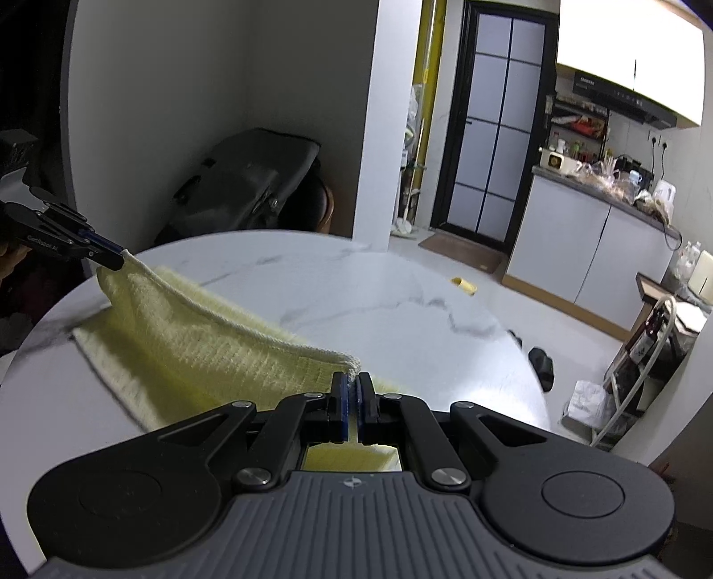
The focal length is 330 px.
pixel (497, 426) depth = 0.078 metres
pixel (283, 436) distance from viewpoint = 0.073 metres
pixel (313, 203) rearward offset from pixel (383, 323) = 0.465 metres
range delta pixel (531, 261) minus pixel (166, 106) = 1.066 metres
pixel (547, 234) z-depth = 1.659 metres
distance pixel (383, 323) to pixel (313, 203) = 0.557 metres
pixel (531, 261) ↔ pixel (166, 106) distance = 1.960 metres
